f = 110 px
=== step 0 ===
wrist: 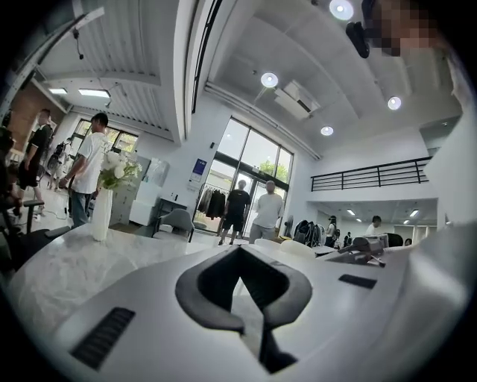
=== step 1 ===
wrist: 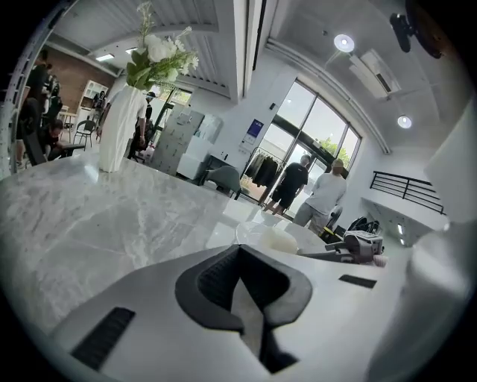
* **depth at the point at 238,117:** 2.82 m
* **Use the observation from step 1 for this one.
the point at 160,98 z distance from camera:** 2.83 m
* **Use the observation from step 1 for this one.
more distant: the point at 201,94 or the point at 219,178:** the point at 201,94
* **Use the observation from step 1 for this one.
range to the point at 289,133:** 3.12 m
